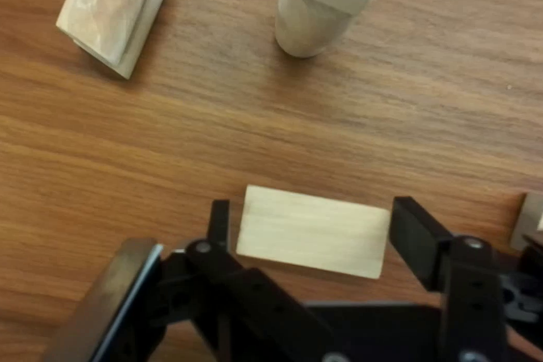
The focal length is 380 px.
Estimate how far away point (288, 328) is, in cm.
7.7
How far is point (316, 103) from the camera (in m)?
0.197
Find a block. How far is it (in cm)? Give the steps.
Location: (303, 230)
Opposite edges: (241, 219), (385, 244)
Size in the image = √((385 - 241)² + (244 - 219)²) = 146 px
Real size ≈ 6.2 cm
Depth = focal length × real size / size in the image = 380 × 6.2 / 146 = 16.1 cm
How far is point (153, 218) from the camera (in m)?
0.197
